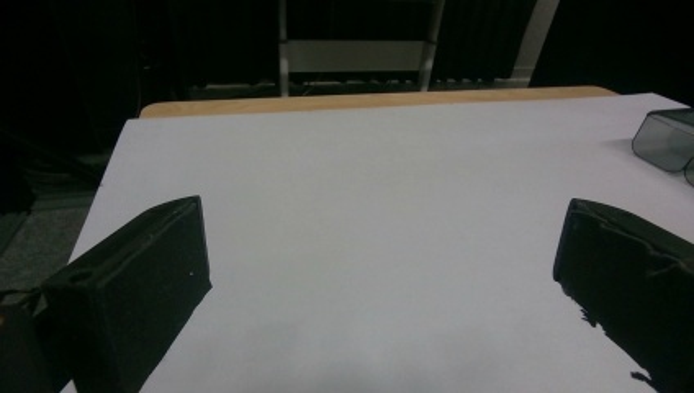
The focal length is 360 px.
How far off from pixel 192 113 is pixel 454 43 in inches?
96.50

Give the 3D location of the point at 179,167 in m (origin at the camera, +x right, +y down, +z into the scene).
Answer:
(-0.149, -0.026, 0.314)

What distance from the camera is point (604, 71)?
49.85 inches

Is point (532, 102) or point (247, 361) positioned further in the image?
point (532, 102)

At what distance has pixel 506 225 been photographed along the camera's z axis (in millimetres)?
284

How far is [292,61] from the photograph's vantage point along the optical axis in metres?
1.731

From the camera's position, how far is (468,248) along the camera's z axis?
0.258 m

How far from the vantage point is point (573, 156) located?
0.390 metres

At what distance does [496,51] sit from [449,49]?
0.421 metres

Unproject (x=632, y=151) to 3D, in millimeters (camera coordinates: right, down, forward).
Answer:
(335, -53, 413)

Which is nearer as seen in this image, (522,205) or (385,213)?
(385,213)

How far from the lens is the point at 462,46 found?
2.521 metres

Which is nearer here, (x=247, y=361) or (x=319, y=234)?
(x=247, y=361)

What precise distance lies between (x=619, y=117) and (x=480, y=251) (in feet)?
1.357

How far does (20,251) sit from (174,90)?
825mm

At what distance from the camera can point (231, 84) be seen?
7.084 feet

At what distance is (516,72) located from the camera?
2.843 metres

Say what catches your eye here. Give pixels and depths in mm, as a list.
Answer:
- box (666, 140): 371 mm
